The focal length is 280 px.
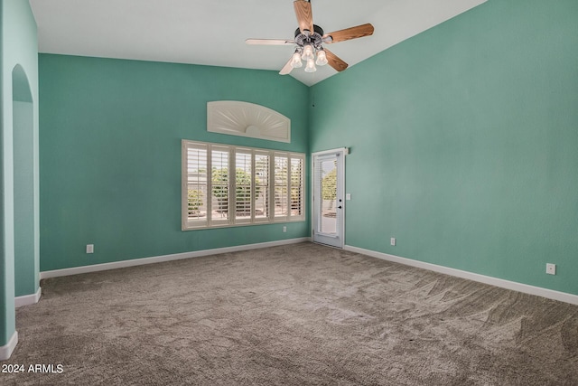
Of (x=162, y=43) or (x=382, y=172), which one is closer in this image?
(x=162, y=43)

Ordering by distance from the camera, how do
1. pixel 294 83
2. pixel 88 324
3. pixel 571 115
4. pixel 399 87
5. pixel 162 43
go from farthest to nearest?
pixel 294 83, pixel 399 87, pixel 162 43, pixel 571 115, pixel 88 324

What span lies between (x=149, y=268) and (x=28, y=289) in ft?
4.69

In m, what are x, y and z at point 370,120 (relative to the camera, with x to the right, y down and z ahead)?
(1.50, -1.32, 5.12)

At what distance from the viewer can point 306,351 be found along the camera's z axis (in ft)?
6.89

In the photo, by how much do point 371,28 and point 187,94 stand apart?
128 inches

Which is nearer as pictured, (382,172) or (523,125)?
(523,125)

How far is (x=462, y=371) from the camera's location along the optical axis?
1874 millimetres

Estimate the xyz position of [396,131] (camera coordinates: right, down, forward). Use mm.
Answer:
(1811, -1030, 4691)

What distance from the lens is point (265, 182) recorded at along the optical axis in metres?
5.76

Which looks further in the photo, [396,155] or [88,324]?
[396,155]

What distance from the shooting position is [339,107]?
5723mm

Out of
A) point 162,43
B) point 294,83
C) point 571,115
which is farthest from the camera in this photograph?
point 294,83

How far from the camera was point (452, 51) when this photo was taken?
3938mm

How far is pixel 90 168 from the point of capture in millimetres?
4070

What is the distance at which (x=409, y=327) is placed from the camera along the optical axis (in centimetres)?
247

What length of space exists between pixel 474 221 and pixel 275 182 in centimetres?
357

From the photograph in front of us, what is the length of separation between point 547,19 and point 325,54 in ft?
8.20

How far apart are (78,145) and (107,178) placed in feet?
1.87

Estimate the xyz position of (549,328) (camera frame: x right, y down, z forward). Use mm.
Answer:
(2286, 1188, 2453)

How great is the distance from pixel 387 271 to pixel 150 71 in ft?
15.9

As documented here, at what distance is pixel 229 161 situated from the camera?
5.30 metres

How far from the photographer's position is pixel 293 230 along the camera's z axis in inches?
245
